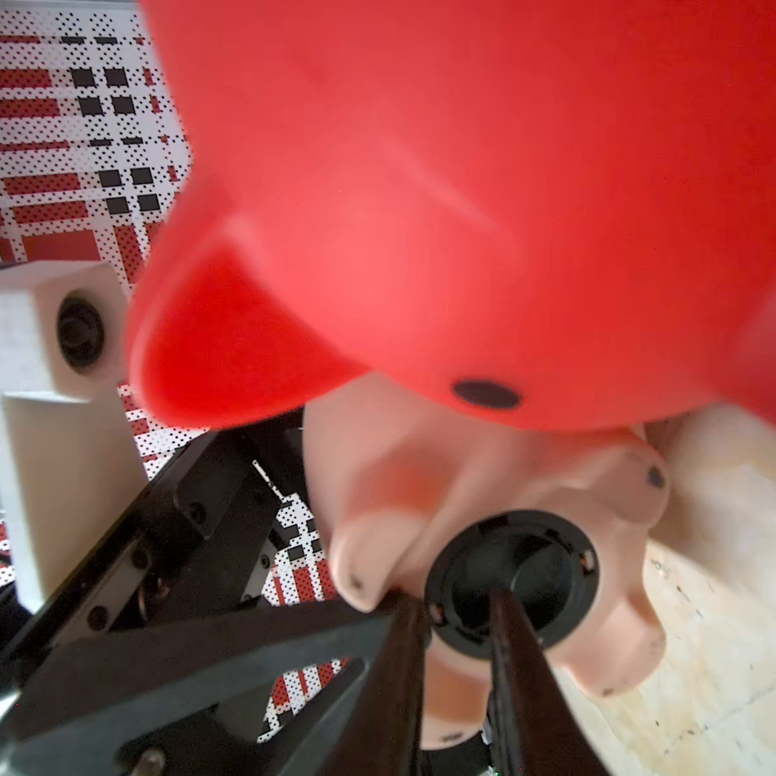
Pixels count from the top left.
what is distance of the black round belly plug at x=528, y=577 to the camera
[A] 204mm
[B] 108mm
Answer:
B
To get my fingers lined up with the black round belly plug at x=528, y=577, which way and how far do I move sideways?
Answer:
right: 18mm
